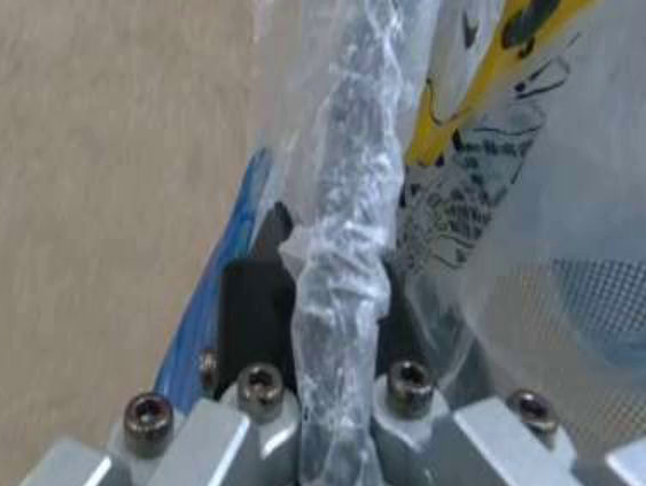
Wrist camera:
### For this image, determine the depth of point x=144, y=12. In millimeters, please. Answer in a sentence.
Along the camera's viewing axis, point x=144, y=12 is 541 millimeters out.

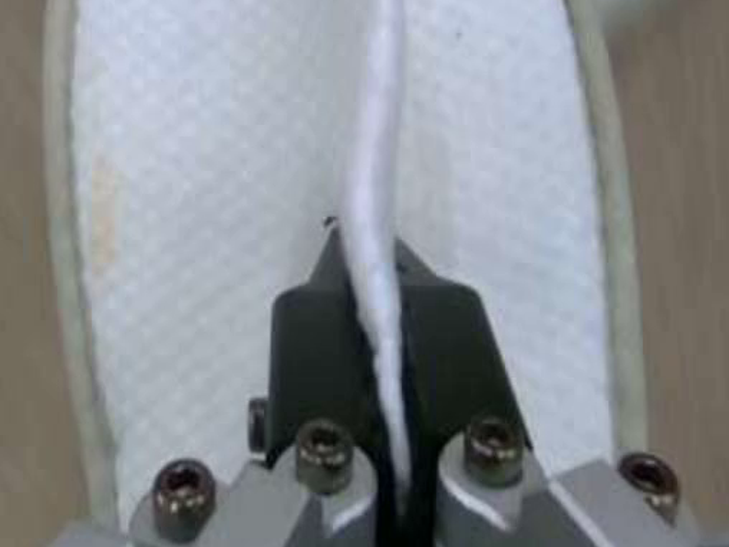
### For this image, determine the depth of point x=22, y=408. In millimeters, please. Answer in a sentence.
Along the camera's viewing axis, point x=22, y=408 is 266 millimeters out.

